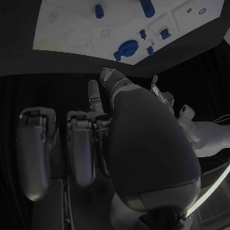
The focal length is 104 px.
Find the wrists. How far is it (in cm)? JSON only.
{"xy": [125, 50], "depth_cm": 29.3}
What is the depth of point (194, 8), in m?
0.18
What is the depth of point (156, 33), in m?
0.26
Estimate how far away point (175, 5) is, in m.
0.18
